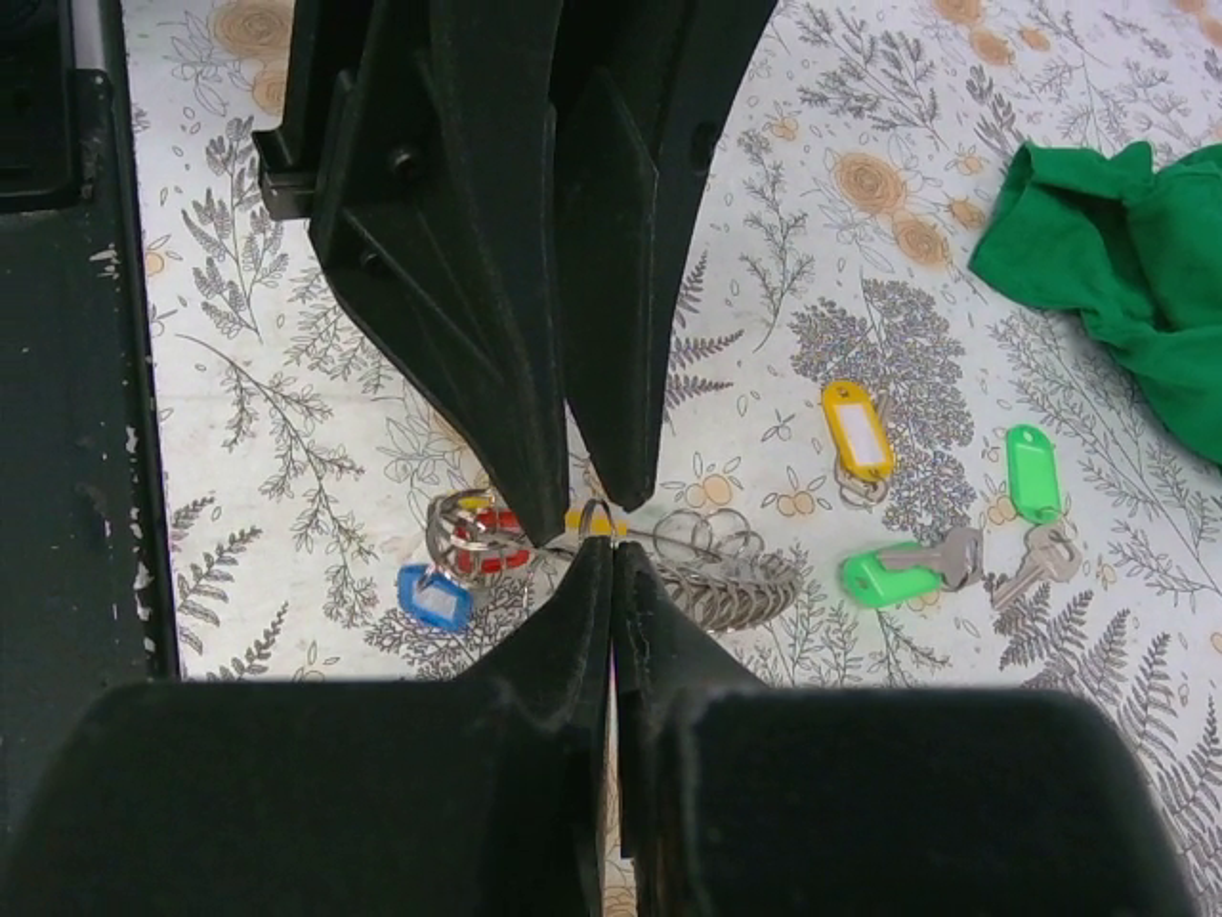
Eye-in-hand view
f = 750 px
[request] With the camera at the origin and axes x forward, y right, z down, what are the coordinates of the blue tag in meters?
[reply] 0.254, -0.064, 0.044
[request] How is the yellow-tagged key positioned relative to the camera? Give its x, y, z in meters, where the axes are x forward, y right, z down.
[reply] 0.313, 0.101, -0.013
